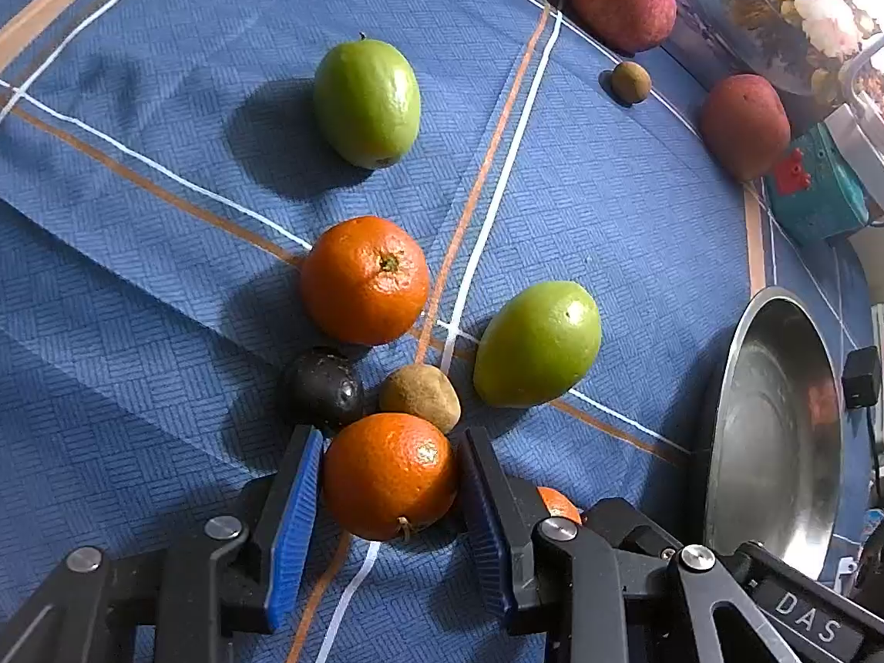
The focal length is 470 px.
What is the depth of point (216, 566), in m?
0.07
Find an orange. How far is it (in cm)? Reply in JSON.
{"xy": [391, 469], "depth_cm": 10.4}
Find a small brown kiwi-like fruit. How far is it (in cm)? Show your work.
Location: (416, 388)
Edges: (385, 380), (460, 407)
Span in the image = √((460 − 385)² + (407 − 380)²) = 80 px
True span ≈ 2.5 cm
Distance = focal length × true span ÷ span in the image = 470 × 2.5 ÷ 80 = 14.7 cm
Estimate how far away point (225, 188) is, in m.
0.15
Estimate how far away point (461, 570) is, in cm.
14.9
